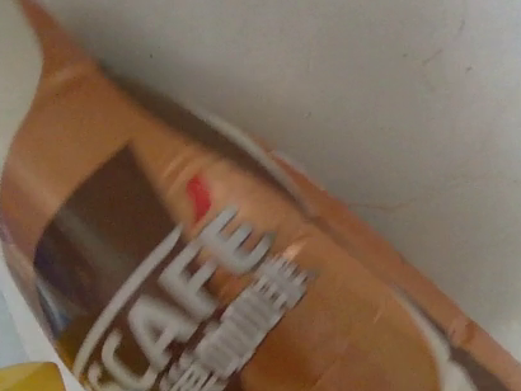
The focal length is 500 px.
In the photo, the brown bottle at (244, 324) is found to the left of the gripper.
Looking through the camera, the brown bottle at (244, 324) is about 7.5 centimeters away.
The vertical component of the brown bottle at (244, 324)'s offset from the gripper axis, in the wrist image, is 2.4 centimeters up.
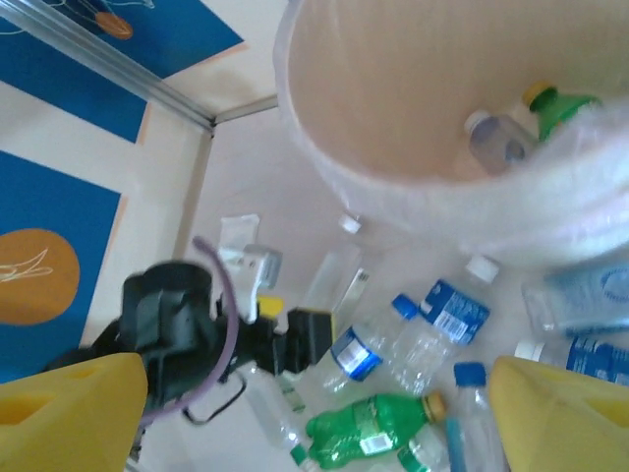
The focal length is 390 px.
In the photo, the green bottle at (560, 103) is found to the right of the gripper.
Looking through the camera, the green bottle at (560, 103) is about 40.5 centimeters away.
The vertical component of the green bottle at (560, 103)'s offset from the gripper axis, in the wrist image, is 1.5 centimeters up.
